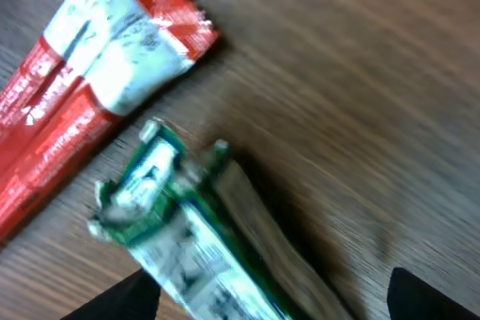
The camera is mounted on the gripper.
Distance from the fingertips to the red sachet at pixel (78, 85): 3.0 inches.
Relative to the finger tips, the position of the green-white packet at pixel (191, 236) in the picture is higher.
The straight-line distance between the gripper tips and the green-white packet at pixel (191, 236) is 1.5 inches.
